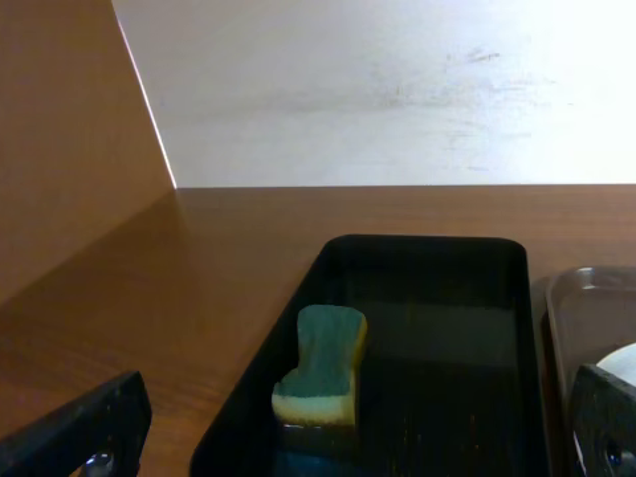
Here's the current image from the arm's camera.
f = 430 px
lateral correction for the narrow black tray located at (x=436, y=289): Right
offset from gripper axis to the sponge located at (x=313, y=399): Left: 3 cm and down: 14 cm
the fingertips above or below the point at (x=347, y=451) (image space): Above
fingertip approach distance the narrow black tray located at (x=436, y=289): 27 cm
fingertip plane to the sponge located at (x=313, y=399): 13 cm
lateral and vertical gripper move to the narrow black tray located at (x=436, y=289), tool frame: Right: 7 cm and down: 15 cm
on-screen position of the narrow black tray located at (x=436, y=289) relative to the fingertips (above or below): Above
